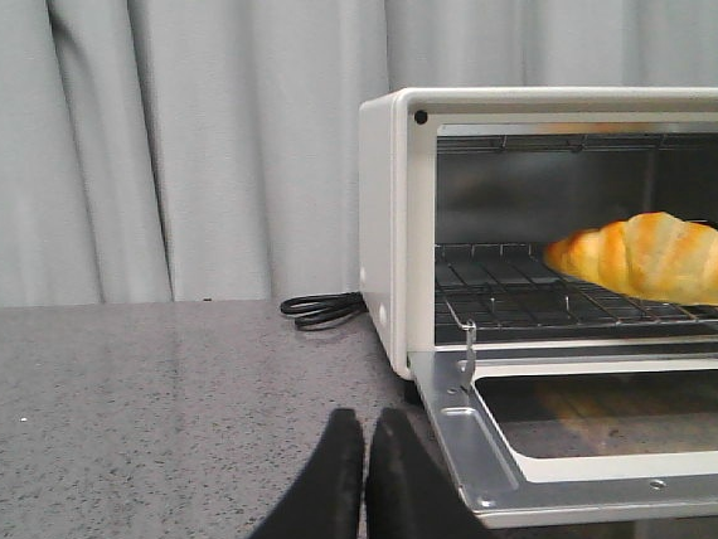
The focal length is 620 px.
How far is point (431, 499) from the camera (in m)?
0.081
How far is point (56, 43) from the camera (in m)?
0.612
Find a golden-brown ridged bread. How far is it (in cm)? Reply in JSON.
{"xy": [653, 257], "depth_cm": 37.2}
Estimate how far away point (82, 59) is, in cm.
61.0
